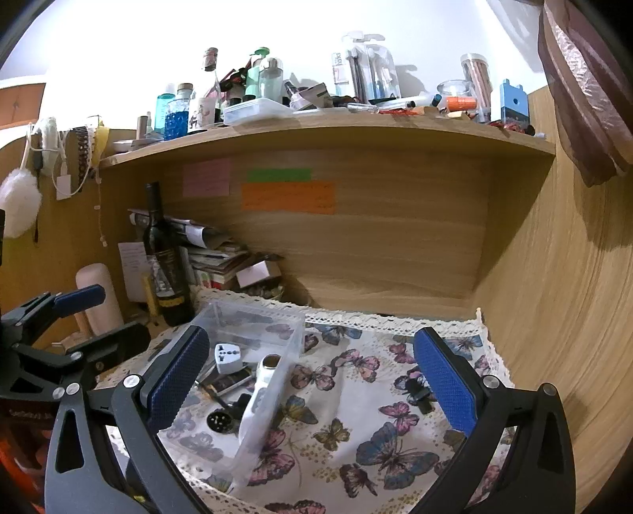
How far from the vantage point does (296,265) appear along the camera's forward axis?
538 millimetres

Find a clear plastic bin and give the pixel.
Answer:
(293, 328)

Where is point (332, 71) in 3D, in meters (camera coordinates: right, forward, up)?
(0.040, 0.348, 0.351)

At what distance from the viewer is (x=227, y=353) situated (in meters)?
0.313

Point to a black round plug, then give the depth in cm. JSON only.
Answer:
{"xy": [220, 421], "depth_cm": 22.9}

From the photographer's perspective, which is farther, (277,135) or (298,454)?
(277,135)

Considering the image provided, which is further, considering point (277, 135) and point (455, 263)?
point (455, 263)

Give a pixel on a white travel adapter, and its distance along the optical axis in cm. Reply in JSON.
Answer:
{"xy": [228, 358], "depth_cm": 30.4}

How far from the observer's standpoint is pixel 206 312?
1.200 ft

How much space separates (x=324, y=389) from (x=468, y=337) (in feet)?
0.930

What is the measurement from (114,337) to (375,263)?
0.464 meters

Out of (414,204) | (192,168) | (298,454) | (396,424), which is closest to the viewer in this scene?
(298,454)

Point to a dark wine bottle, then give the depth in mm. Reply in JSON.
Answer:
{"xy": [166, 261], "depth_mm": 403}

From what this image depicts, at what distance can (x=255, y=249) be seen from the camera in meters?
0.552

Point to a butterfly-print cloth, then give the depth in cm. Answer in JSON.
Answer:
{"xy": [356, 395], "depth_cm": 29.7}

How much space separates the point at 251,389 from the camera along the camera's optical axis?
0.305 meters

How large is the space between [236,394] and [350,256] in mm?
340

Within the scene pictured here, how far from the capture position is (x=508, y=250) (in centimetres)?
30.1

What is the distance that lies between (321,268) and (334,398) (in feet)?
0.948

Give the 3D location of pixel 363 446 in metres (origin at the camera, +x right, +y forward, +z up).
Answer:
(0.061, 0.219, -0.211)

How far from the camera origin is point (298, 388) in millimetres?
313

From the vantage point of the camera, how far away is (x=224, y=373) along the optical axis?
1.010ft
